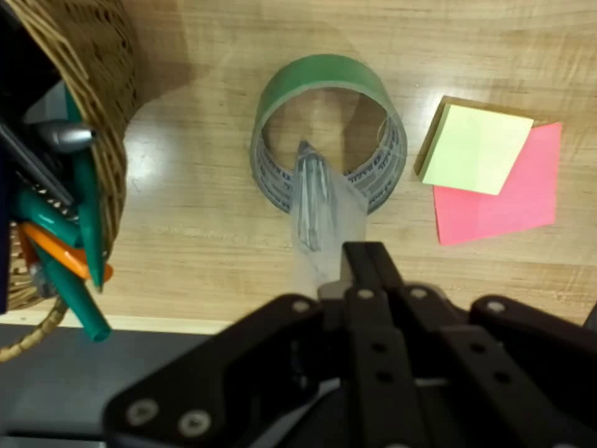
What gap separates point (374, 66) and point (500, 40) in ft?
0.22

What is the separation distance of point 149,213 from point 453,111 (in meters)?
0.21

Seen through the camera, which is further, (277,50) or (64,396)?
(64,396)

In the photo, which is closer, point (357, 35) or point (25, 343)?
point (25, 343)

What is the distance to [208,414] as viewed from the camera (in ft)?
0.28

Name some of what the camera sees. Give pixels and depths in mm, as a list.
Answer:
- green masking tape (324, 69): 235 mm
- pink note (513, 198): 308 mm

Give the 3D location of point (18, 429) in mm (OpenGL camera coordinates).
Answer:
(-1409, -1033, -2255)

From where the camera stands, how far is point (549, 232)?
0.33 m

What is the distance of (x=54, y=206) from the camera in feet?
0.57

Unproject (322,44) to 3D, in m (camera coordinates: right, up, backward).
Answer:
(0.013, 0.100, -0.254)

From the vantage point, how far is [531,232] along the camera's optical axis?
0.33m

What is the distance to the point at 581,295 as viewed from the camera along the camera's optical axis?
14.17 inches

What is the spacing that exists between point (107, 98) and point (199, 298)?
223mm

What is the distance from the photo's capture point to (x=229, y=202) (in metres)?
0.31

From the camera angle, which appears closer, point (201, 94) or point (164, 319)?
point (201, 94)

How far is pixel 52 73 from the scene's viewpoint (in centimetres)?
20.2

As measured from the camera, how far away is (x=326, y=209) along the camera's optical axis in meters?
0.22

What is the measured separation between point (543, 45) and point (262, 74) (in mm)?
155
